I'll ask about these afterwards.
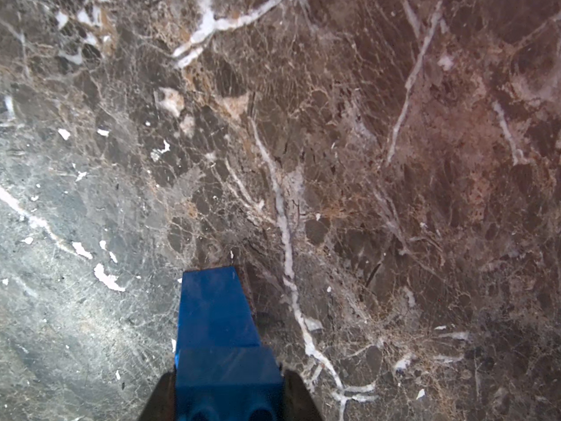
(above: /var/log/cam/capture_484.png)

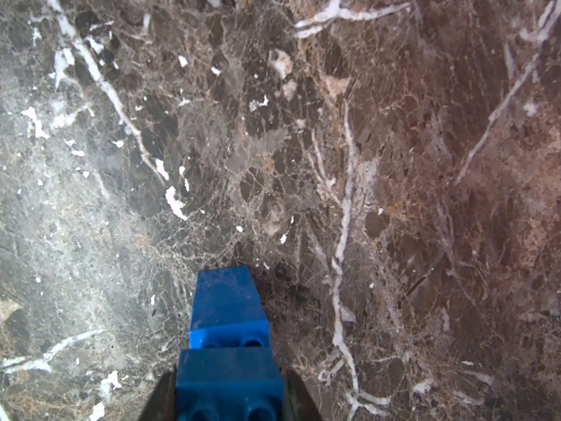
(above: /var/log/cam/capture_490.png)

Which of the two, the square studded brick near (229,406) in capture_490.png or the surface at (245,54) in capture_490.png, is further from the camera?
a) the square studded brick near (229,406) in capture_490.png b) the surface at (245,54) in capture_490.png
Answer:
b)
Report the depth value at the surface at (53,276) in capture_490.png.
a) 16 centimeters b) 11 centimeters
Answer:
a)
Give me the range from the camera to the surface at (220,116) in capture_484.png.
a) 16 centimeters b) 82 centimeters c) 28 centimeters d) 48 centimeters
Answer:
a)
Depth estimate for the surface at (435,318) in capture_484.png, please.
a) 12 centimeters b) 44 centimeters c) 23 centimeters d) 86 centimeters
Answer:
c)
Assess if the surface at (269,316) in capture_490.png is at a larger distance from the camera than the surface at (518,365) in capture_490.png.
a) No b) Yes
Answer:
a)
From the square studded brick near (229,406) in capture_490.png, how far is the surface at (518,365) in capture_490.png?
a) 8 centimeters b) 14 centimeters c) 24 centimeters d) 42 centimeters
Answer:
c)
